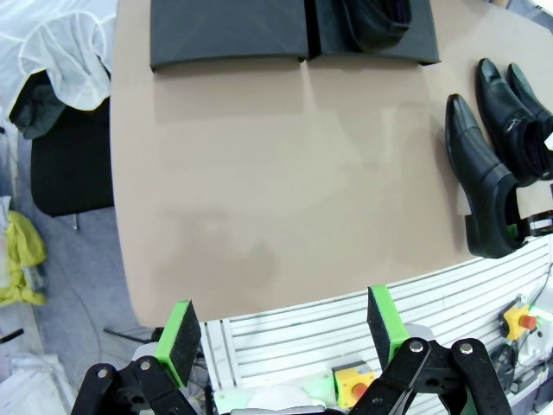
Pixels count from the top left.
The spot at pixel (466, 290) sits 651mm from the camera.
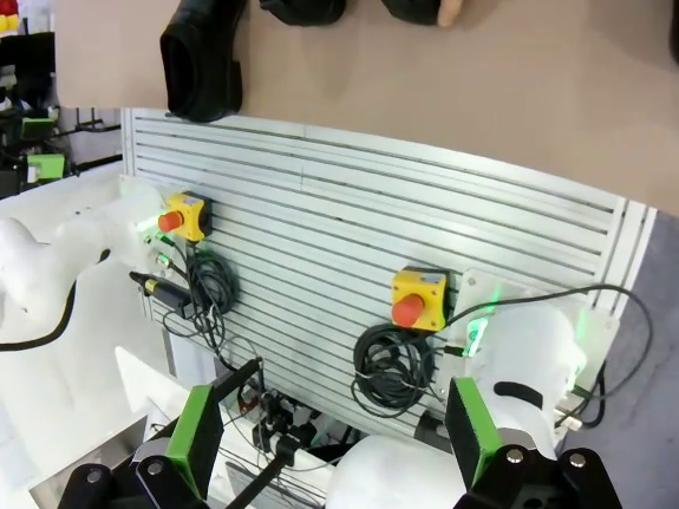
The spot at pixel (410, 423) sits 750mm from the camera.
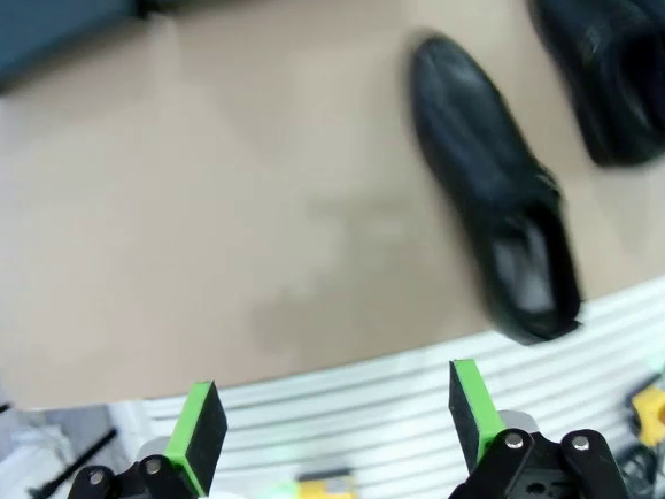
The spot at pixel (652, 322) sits 480mm from the camera.
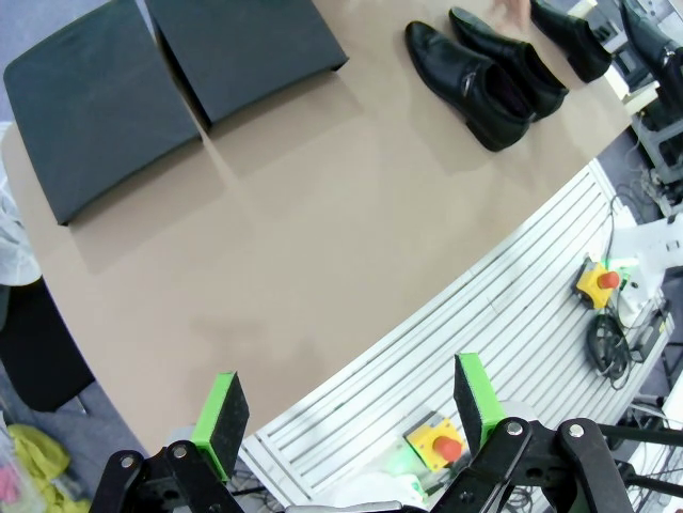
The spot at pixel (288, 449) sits 594mm from the camera.
